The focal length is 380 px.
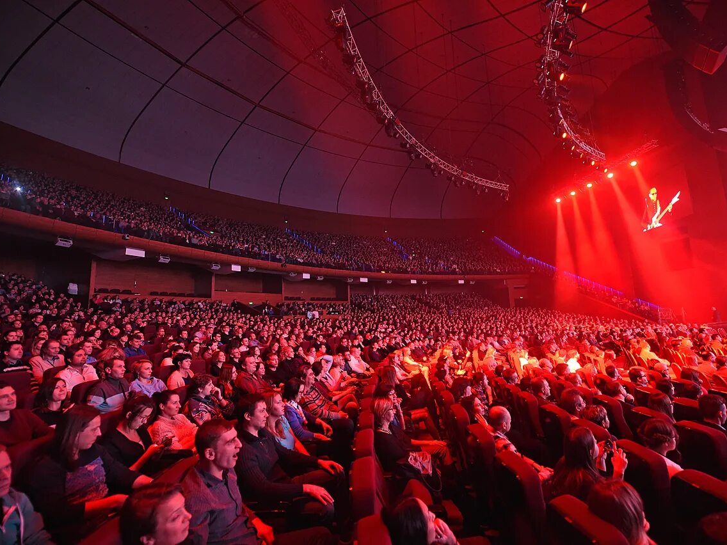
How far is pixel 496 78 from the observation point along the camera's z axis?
46.6ft

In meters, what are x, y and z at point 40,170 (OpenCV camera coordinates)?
(-11.98, -3.79, 14.60)

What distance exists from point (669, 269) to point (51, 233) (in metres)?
23.2

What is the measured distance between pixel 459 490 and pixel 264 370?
4.01m

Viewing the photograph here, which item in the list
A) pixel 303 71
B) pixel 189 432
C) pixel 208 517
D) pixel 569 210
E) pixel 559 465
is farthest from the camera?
pixel 569 210

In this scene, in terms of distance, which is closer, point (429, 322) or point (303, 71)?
point (303, 71)

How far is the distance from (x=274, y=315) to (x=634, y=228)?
17825mm

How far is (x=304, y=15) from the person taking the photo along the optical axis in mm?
10969

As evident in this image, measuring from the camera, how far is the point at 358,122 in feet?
56.4

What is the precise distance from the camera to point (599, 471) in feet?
7.82

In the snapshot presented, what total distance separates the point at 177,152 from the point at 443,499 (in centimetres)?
1731

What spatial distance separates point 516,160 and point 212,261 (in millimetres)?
17095

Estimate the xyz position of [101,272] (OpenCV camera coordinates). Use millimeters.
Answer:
(-10145, -8, 15133)

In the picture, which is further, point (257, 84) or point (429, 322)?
point (429, 322)

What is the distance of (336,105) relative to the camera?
15838 millimetres

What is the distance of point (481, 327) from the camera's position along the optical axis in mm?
15770

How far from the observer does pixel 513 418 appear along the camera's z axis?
4824 mm

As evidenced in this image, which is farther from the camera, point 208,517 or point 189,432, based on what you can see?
point 189,432

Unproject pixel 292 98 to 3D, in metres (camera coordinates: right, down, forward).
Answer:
(-2.78, -6.91, 15.12)

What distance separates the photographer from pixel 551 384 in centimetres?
486

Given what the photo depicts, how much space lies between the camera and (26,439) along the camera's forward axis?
8.72 feet

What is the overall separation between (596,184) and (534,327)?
28.4 ft

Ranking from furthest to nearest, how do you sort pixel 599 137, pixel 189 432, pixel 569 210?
1. pixel 569 210
2. pixel 599 137
3. pixel 189 432
